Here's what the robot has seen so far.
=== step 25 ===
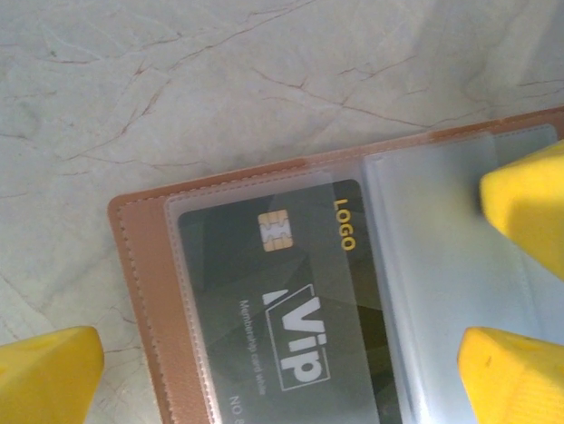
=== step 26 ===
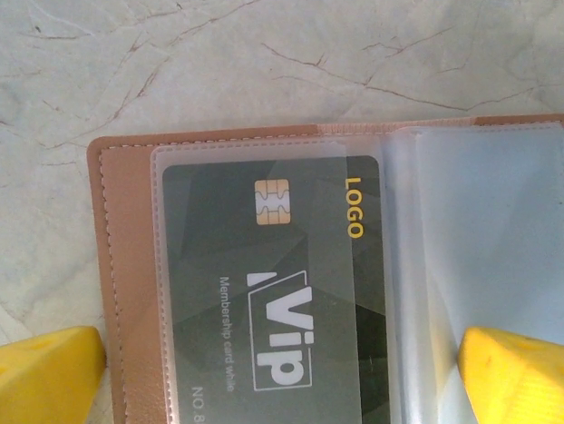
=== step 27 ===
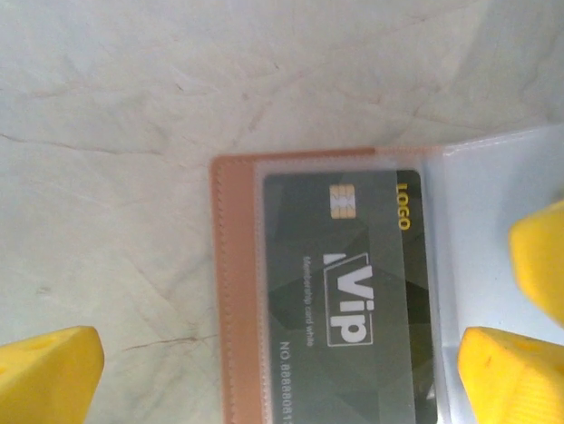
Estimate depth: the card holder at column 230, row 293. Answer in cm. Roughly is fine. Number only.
12

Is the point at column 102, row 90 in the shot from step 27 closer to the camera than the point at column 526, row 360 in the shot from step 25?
nope

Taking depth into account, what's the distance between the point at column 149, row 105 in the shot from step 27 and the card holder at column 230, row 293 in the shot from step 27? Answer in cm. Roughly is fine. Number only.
8

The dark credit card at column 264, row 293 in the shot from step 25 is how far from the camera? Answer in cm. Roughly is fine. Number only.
11

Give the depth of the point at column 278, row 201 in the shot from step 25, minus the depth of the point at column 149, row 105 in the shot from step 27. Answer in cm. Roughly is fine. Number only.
-2

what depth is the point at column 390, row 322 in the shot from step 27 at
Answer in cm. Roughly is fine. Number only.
12

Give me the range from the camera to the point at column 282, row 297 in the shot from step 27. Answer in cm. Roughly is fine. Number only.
12

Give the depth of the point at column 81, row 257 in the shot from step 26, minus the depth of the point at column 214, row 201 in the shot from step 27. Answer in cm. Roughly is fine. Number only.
-3

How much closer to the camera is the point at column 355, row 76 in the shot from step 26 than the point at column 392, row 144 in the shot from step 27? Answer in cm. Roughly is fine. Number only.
3

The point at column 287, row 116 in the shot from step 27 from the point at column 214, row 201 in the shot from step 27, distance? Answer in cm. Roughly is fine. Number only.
4

